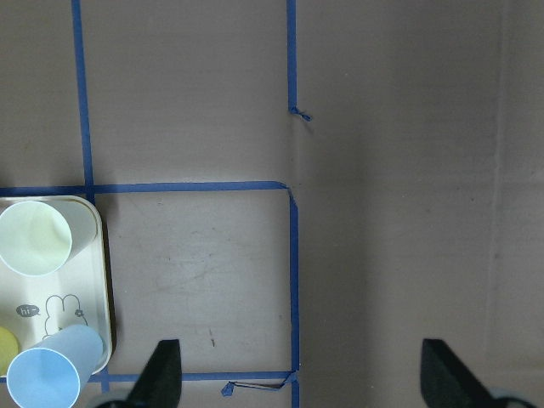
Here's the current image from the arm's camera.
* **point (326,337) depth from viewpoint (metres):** 0.49
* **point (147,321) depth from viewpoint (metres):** 0.49
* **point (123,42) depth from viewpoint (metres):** 0.44
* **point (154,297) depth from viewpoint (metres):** 0.48
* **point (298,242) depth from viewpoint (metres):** 0.47
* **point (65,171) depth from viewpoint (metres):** 0.46
